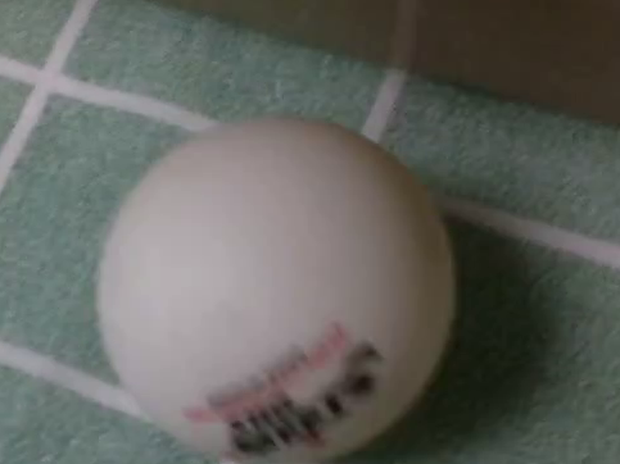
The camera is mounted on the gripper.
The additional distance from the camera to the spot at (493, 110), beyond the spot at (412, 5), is 29 millimetres.
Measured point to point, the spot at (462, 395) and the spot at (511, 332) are 11 millimetres apart.
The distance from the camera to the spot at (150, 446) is 157 millimetres.
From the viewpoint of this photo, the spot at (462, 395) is 158 millimetres away.
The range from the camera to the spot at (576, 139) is 172 millimetres.
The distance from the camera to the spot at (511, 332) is 161 millimetres.
